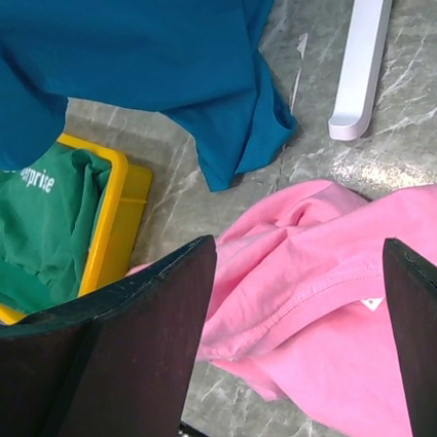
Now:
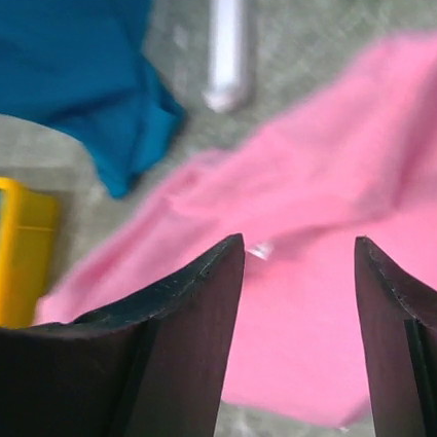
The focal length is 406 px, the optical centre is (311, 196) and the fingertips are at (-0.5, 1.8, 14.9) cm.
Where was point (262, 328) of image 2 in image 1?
[355, 367]
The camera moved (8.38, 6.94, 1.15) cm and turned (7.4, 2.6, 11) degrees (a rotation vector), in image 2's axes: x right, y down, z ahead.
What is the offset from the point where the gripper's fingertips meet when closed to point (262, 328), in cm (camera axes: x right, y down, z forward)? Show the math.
In image 1: (355, 367)
Lens distortion: small
With the camera's turn undone = (355, 367) rotated by (-7.4, -2.6, -11) degrees = (378, 420)
Parallax in x = 378 - 262 = 116 px
Pixels from centre = 378 - 311 = 67 px
Depth = (focal length * move right - pixels from centre * move ahead) / parallax = (406 * 8.38 - 67 * 1.15) / 116 = (3402.28 - 77.05) / 116 = 3325.23 / 116 = 28.7 cm
Right of the camera = (x - centre x) * depth / focal length = (262 - 311) * 28.7 / 406 = -3.5 cm
Down from the camera = (y - centre y) * depth / focal length = (328 - 196) * 28.7 / 406 = 9.3 cm
Offset = (right, down, depth) - fingertips = (-3.5, 9.3, 28.7) - (-0.5, 1.8, 14.9) = (-3.0, 7.5, 13.8) cm
Between the fingers? no
